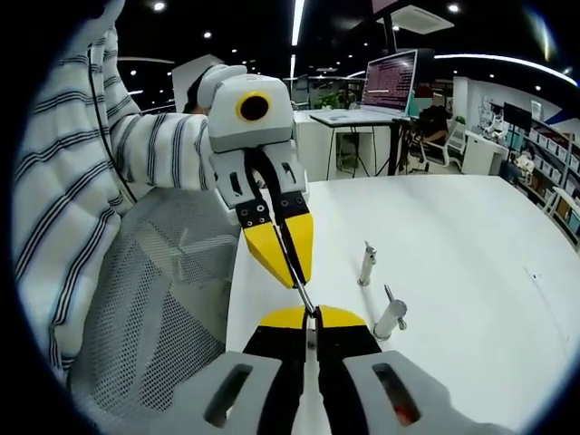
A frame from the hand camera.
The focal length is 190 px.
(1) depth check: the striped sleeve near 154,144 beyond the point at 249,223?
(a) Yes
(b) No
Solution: (a)
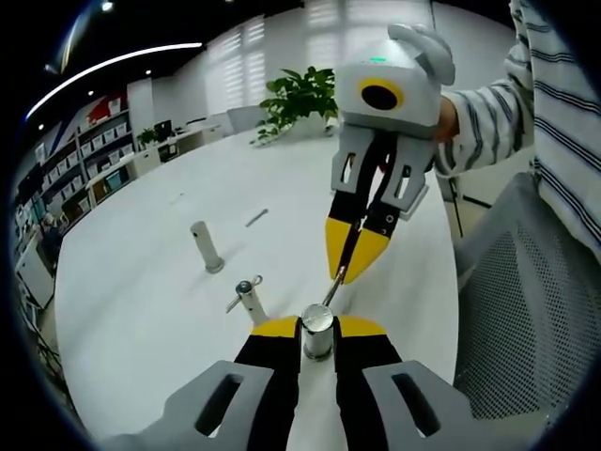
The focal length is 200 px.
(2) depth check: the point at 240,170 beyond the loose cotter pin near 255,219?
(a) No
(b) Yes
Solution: (b)
